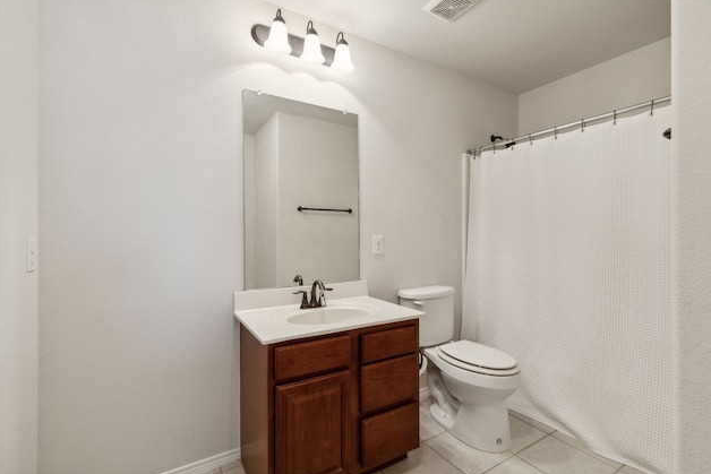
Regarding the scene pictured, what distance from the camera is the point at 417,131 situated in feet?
7.52

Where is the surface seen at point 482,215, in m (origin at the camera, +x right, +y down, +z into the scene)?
(0.96, -0.16, 2.45)

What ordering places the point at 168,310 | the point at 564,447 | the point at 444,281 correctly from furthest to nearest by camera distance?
1. the point at 444,281
2. the point at 564,447
3. the point at 168,310

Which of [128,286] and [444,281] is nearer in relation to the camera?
[128,286]

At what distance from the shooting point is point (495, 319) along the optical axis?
91.7 inches

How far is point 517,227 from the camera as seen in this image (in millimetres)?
2231

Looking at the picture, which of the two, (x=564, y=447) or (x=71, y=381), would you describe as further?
(x=564, y=447)

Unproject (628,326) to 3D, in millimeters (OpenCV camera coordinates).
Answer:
(1438, 471, 1696)

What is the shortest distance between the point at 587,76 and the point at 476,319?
2025 mm

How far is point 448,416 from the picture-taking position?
6.59 feet

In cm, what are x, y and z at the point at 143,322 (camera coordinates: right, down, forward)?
(-95, 39, 147)

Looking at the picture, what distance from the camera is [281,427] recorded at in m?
1.27

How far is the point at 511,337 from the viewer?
224cm

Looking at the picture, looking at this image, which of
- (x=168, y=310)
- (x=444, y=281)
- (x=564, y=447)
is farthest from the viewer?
(x=444, y=281)

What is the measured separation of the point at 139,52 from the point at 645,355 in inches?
111

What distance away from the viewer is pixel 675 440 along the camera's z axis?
59 cm

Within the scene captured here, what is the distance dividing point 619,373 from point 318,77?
7.65ft

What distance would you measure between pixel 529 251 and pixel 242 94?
1989 mm

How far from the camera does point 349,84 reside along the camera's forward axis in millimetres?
2001

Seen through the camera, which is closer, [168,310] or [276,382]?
[276,382]

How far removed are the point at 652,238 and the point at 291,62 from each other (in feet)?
6.88

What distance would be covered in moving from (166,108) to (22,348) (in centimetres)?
109

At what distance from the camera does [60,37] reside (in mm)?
1318
